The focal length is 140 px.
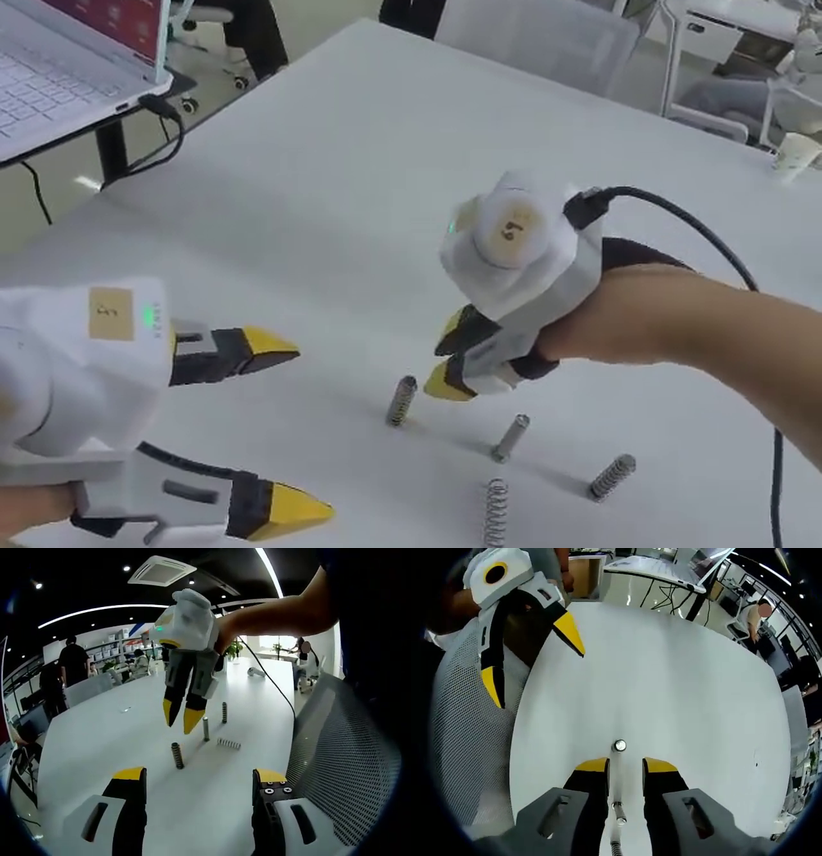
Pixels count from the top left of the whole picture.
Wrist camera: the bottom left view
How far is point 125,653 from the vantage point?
171.54 inches

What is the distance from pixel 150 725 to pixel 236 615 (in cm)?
37.2

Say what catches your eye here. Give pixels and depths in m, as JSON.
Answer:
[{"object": "sprung pin", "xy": [178, 755], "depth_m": 0.229}]

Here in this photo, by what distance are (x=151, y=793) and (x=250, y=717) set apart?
32.8cm

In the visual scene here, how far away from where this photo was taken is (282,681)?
0.71 m

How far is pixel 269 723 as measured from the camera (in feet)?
1.14

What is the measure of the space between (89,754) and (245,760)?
0.41 meters

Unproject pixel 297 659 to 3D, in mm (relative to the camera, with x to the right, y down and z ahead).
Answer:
(2294, -1164, 2552)

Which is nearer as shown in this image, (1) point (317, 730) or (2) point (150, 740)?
(1) point (317, 730)

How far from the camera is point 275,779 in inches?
3.32

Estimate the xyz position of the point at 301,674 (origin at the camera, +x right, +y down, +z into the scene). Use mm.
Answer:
(2324, -771, 2519)

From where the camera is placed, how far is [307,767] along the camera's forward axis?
0.604 feet

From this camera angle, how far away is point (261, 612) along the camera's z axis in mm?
183

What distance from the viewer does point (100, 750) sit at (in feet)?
0.94

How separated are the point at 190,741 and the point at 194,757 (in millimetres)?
53

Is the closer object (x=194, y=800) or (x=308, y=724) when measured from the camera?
(x=194, y=800)

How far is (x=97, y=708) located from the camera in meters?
0.59

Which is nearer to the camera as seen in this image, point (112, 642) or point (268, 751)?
point (268, 751)
